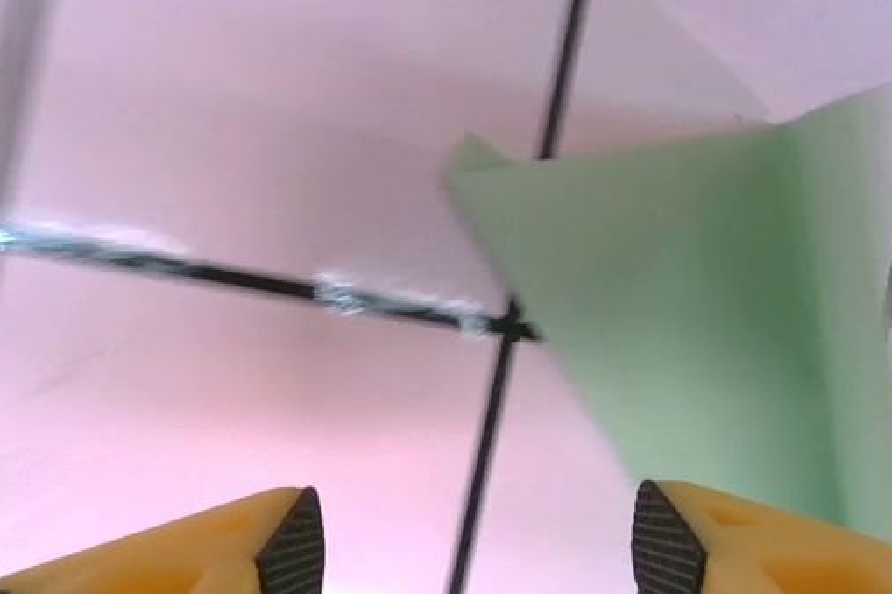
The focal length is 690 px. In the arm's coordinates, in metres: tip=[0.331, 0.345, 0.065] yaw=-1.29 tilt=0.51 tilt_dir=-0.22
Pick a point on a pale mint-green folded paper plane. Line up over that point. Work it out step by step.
Pale mint-green folded paper plane: pixel (728, 293)
Where the gripper would land: (411, 428)
Offset right in the image ≈ 0.076 m
Offset up in the image ≈ 0.025 m
Image right, in the arm's axes = (cos(yaw), sin(yaw)) = (cos(-1.29), sin(-1.29)) = (0.277, -0.961)
Image up, in the arm's axes = (-sin(yaw), cos(yaw)) = (0.961, 0.277)
Move = offset right × image right + offset up × image up = 0.076 × (0.277, -0.961) + 0.025 × (0.961, 0.277) = (0.045, -0.066) m
Target = tip + move = (0.331, 0.345) + (0.045, -0.066) = (0.376, 0.279) m
Distance to move = √(0.045² + (-0.066)²) = 0.080 m
Lined up already (within 0.02 m)? 0.080 ≥ 0.02, so no
